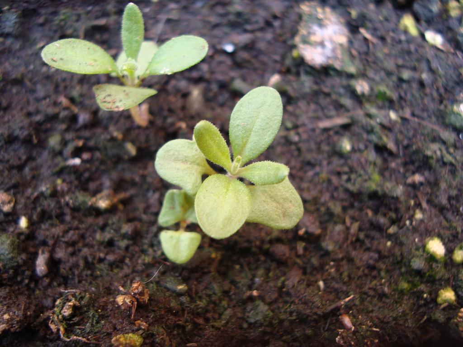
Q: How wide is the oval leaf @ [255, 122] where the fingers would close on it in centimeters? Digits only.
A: 0.7
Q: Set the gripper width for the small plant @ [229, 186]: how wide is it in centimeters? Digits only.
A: 2.2
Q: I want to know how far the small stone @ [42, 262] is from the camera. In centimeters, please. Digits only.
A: 9.2
